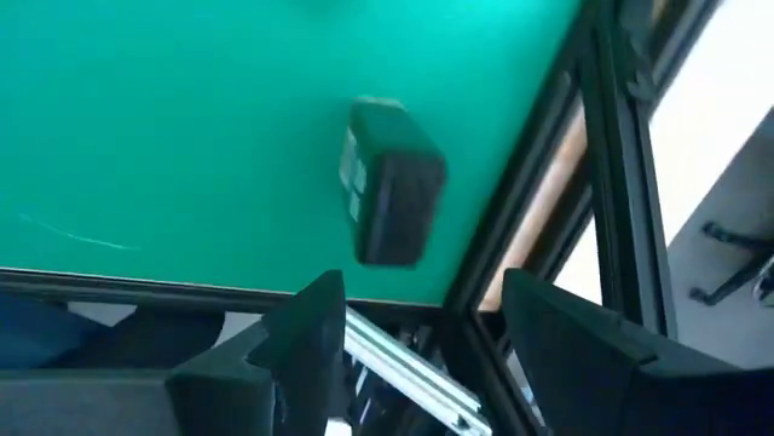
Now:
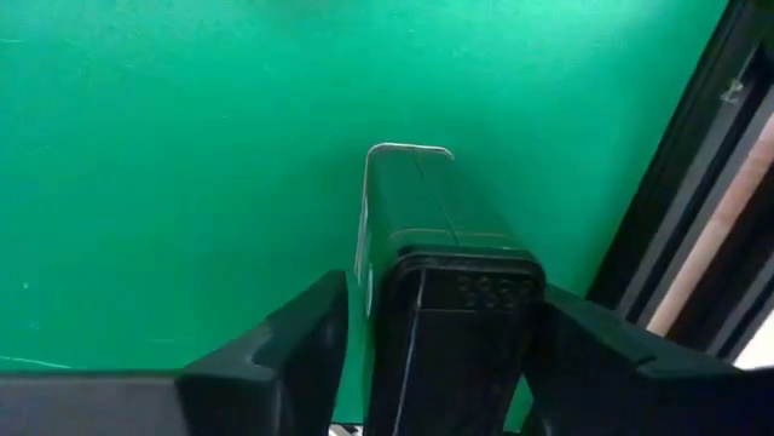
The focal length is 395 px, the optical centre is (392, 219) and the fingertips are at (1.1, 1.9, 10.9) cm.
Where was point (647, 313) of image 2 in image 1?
[520, 216]
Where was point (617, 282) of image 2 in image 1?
[502, 195]
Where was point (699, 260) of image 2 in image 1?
[552, 185]
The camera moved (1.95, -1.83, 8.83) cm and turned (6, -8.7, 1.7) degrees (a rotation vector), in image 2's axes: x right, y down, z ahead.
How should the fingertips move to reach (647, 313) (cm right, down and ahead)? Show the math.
Same point in image 1: (520, 216)
Lens distortion: small
With the camera's turn undone = (520, 216) rotated by (-6, 8.7, -1.7) degrees = (592, 254)
Shift in y = 254 − 313 = -59 px
Pixels from centre = 254 − 219 = 35 px
Depth = (focal length × move down − pixels from centre × move ahead) / shift = (395 × (-1.83) − 35 × 8.83) / (-59) = (-722.85 − 309.05) / (-59) = -1031.9 / (-59) = 17.5 cm
Right of the camera = (x − centre x) × depth / focal length = (647 − 392) × 17.5 / 395 = 11.3 cm
Down from the camera = (y − centre y) × depth / focal length = (313 − 219) × 17.5 / 395 = 4.2 cm
From the fingertips = (right, down, depth) − fingertips = (11.3, 4.2, 17.5) − (1.1, 1.9, 10.9) = (10.2, 2.3, 6.6) cm
Between the fingers? no
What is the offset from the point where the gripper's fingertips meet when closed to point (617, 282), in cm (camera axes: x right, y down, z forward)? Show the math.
Same point in image 1: (502, 195)
Lens distortion: small
With the camera's turn undone = (502, 195) rotated by (-6, 8.7, -1.7) degrees = (570, 232)
Shift in y = 232 − 282 = -50 px
Pixels from centre = 232 − 219 = 13 px
Depth = (focal length × move down − pixels from centre × move ahead) / shift = (395 × (-1.83) − 13 × 8.83) / (-50) = (-722.85 − 114.79) / (-50) = -837.64 / (-50) = 16.8 cm
Right of the camera = (x − centre x) × depth / focal length = (617 − 392) × 16.8 / 395 = 9.6 cm
Down from the camera = (y − centre y) × depth / focal length = (282 − 219) × 16.8 / 395 = 2.7 cm
From the fingertips = (right, down, depth) − fingertips = (9.6, 2.7, 16.8) − (1.1, 1.9, 10.9) = (8.5, 0.8, 5.9) cm
Between the fingers? no
